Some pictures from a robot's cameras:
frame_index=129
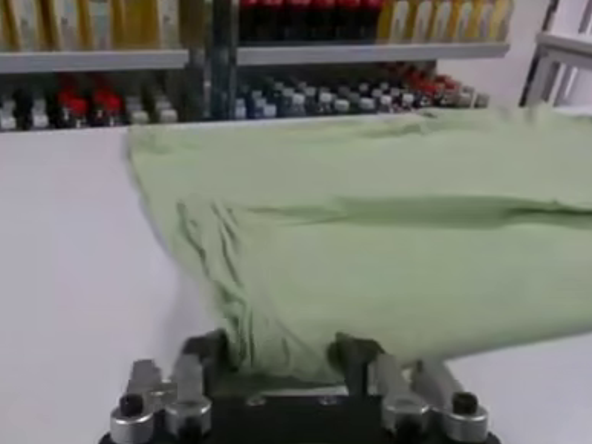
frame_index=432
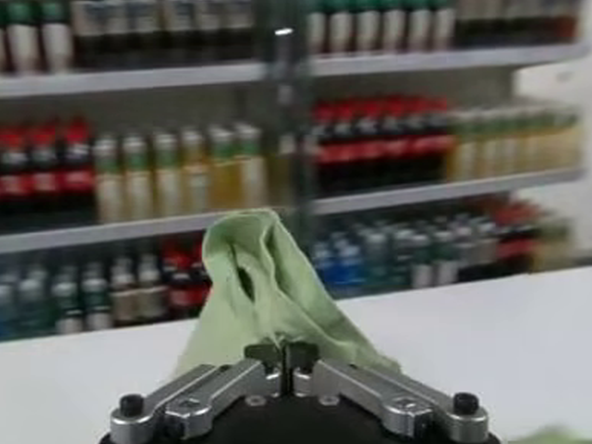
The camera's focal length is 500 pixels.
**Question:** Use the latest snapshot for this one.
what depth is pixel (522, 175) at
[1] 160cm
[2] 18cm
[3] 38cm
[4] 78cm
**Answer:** 1

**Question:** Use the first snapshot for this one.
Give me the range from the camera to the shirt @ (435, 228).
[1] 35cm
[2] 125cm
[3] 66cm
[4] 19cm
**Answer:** 1

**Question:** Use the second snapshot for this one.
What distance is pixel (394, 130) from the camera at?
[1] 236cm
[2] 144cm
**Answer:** 2

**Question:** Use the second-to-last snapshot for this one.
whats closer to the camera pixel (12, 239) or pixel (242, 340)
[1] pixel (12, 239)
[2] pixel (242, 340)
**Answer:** 2

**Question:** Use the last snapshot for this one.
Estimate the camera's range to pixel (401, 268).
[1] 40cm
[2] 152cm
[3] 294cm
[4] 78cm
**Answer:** 2

